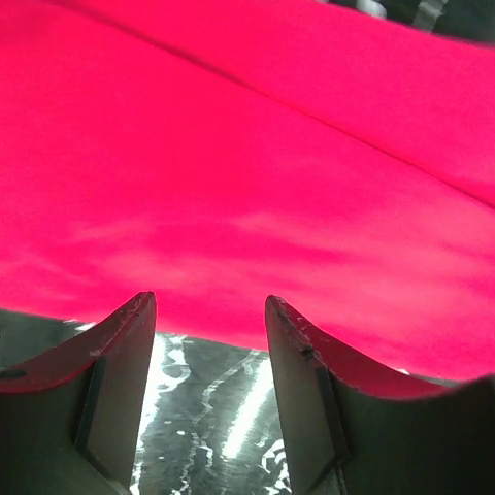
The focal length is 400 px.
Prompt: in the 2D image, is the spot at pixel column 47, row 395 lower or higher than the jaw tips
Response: In the 2D image, the spot at pixel column 47, row 395 appears lower than the jaw tips.

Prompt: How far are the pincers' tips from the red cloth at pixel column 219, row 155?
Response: Looks like 7.5 centimetres.

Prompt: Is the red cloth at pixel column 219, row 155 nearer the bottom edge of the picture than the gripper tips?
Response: No.

